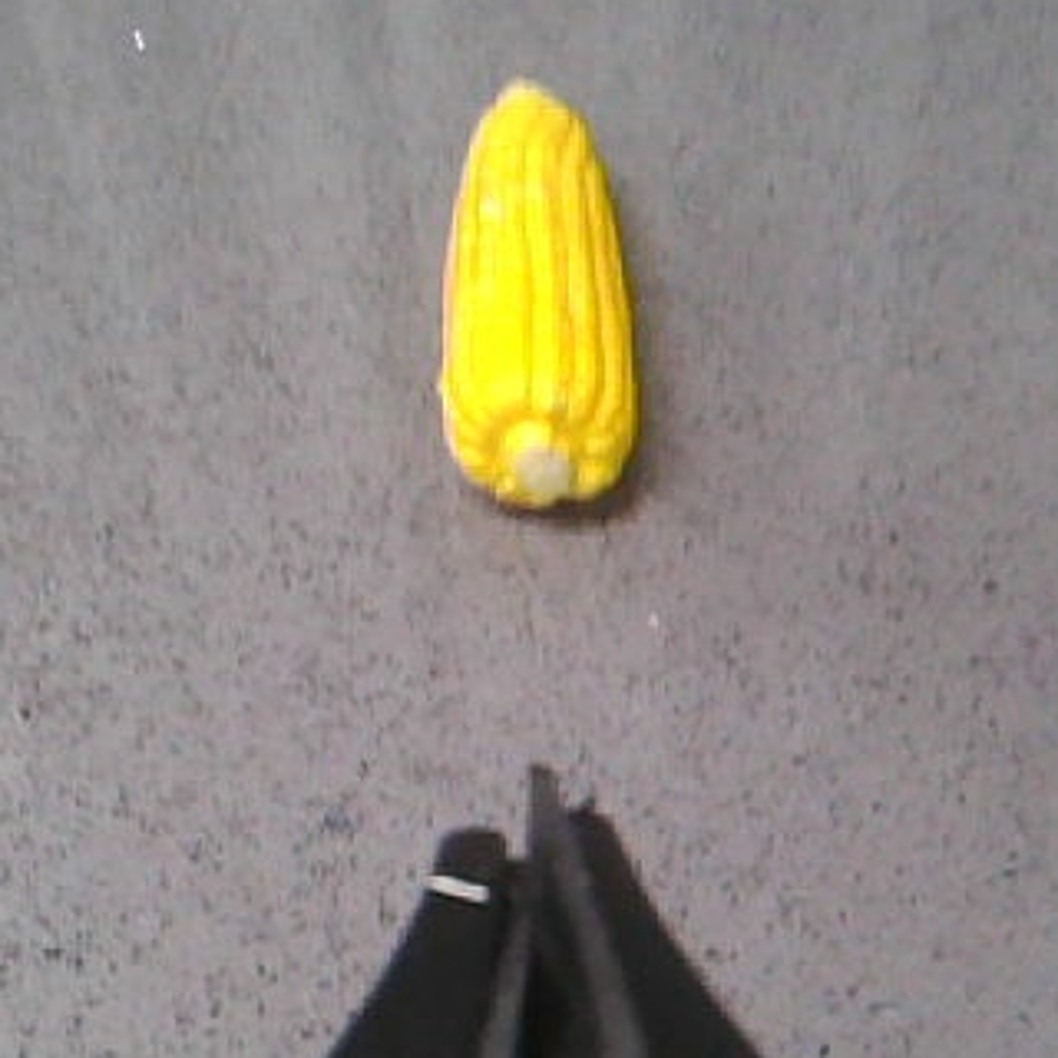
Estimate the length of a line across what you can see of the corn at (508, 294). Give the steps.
True size ~ 4.8 cm
Endpoints: (444, 294), (626, 294)
Size in pixels = 626 - 444 = 182 px
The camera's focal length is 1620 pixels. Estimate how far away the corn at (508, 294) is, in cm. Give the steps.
Depth = focal length * true size / size in pixels = 1620 * 4.8 / 182 = 42.7 cm
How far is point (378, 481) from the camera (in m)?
0.438
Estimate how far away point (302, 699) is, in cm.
38.5
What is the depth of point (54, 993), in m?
0.334
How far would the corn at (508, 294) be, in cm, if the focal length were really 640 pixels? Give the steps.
Depth = focal length * true size / size in pixels = 640 * 4.8 / 182 = 16.9 cm
